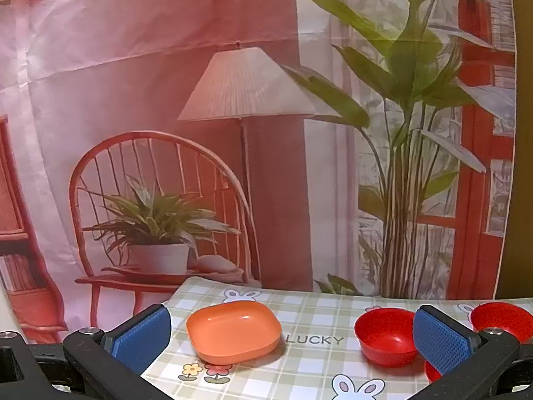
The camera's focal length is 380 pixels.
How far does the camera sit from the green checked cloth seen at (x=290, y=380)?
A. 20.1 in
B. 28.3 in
A. 20.1 in
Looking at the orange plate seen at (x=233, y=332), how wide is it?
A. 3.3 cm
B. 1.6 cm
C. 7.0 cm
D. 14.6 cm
D. 14.6 cm
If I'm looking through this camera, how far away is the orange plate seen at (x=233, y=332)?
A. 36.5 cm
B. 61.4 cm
B. 61.4 cm
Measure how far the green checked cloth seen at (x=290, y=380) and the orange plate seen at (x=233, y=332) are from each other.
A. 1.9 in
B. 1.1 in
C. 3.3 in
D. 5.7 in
D. 5.7 in
